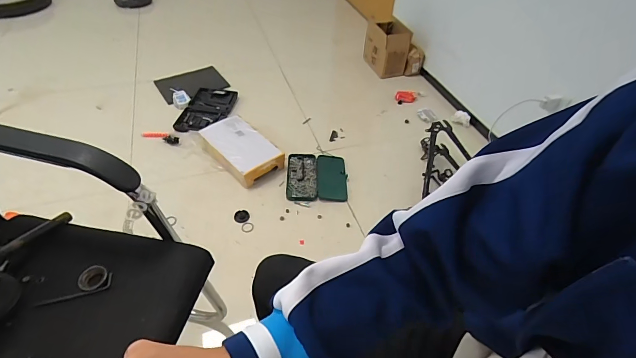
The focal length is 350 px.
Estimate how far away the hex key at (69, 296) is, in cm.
59.7
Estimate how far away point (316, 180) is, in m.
1.430
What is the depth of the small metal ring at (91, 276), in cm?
60.8
